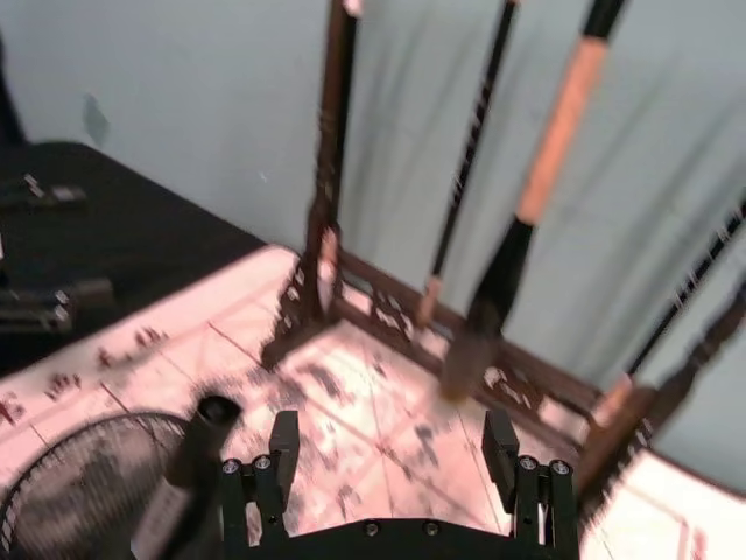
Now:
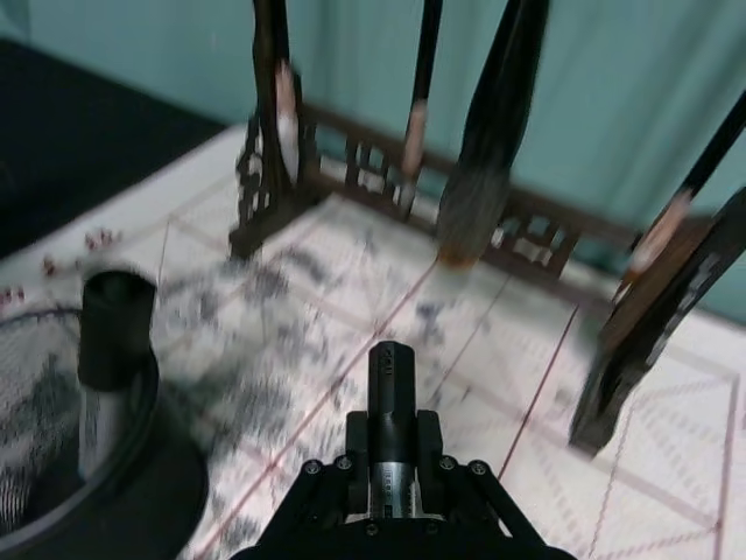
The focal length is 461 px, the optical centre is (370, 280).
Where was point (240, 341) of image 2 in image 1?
[263, 443]
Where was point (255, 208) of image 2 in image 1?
[289, 325]
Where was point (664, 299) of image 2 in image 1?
[619, 448]
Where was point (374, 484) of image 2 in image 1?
out of view
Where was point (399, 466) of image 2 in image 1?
out of view
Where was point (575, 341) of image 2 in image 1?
hidden
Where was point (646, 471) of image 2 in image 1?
out of view
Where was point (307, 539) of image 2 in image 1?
on the gripper
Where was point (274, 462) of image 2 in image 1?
out of view
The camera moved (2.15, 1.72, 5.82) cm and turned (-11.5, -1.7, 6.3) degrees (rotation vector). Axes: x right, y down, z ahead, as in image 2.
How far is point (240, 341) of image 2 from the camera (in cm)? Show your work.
In image 1: (263, 443)
Lens distortion: small
With the camera's turn undone = (263, 443) rotated by (11.5, 1.7, -6.3) degrees = (295, 353)
Disparity in x = 295 - 240 = 55 px
Pixels from centre = 295 - 370 = -75 px
Depth = (focal length * move right - pixels from centre * move ahead) / disparity = (461 * 2.15 - (-75) * 5.82) / 55 = (991.15 - (-436.5)) / 55 = 1427.65 / 55 = 26.0 cm
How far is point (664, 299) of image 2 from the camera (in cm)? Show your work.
In image 1: (619, 448)
Lens distortion: small
With the camera's turn undone = (619, 448) rotated by (11.5, 1.7, -6.3) degrees = (637, 323)
Disparity in x = 637 - 664 = -27 px
Pixels from centre = 637 - 370 = 267 px
Depth = (focal length * move right - pixels from centre * move ahead) / disparity = (461 * 2.15 - 267 * 5.82) / (-27) = (991.15 - 1553.94) / (-27) = -562.79 / (-27) = 20.8 cm
